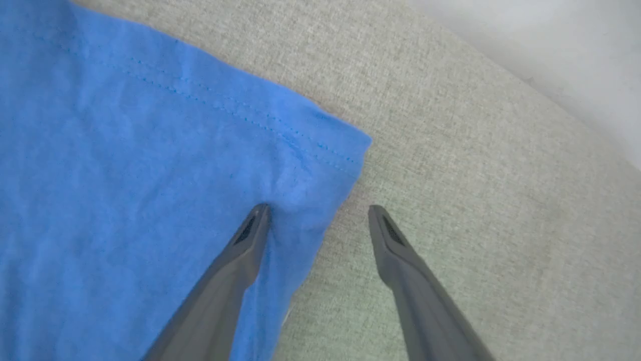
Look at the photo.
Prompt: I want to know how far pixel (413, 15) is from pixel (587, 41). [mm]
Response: 139 mm.

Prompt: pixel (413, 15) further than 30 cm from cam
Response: Nope.

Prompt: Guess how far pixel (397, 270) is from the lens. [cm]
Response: 8.0 cm.

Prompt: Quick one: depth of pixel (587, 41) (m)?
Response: 0.159 m.

